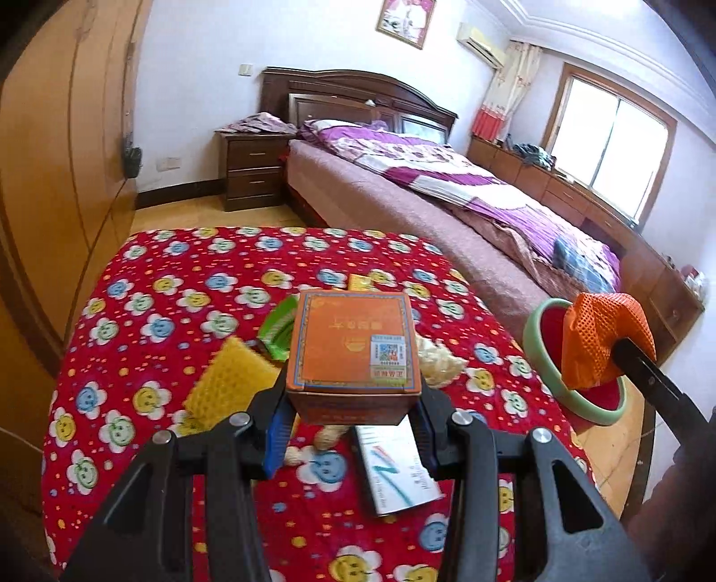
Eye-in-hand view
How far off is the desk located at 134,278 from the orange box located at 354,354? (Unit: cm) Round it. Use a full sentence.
Going straight from the orange box located at 354,354 to the desk located at 134,278 covers 35 cm.
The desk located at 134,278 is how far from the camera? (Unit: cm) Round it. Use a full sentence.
The range from the camera to the desk located at 134,278 is 28 cm.
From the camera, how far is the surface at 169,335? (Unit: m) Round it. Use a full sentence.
The depth of the surface at 169,335 is 0.24 m.
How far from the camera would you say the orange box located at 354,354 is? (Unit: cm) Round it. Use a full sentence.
The orange box located at 354,354 is at a depth of 9 cm.
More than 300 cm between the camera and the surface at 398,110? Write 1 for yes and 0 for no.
0
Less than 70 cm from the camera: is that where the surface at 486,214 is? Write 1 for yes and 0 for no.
0
